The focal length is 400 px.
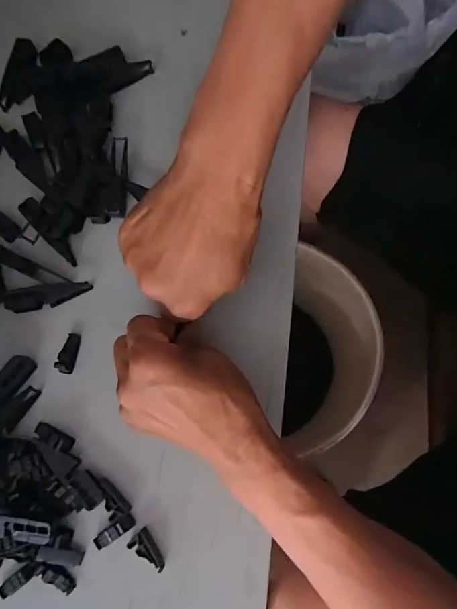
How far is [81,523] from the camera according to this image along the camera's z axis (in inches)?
10.83

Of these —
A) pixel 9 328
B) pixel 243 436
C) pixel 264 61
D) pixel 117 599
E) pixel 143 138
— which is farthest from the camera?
pixel 143 138

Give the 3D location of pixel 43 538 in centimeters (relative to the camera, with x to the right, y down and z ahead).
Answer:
(-12.2, 15.4, 25.1)

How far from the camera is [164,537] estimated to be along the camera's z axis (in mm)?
270

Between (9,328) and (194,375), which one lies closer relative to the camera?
(194,375)

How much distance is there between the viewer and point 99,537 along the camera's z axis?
0.270 metres

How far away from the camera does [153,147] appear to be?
35.1 centimetres

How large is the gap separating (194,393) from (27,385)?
0.149 m

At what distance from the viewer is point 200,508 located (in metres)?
0.278

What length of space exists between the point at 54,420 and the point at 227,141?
22.8 centimetres

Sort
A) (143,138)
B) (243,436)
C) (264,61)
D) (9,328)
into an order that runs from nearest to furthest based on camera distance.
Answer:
1. (264,61)
2. (243,436)
3. (9,328)
4. (143,138)

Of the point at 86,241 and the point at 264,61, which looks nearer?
the point at 264,61

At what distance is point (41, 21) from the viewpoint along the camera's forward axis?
0.373 m

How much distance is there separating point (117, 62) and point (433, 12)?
58.7 centimetres

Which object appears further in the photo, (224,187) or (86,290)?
(86,290)

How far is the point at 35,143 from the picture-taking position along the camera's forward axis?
1.113 feet

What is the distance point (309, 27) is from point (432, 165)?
1.792 ft

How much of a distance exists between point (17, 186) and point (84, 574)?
0.300 m

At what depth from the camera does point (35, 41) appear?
367 millimetres

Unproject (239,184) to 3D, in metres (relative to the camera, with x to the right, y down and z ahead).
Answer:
(0.006, -0.064, 0.221)

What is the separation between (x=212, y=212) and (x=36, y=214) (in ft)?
0.556

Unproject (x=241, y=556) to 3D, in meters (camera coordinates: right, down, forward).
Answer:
(0.009, 0.176, 0.268)

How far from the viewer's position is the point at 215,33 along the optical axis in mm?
373
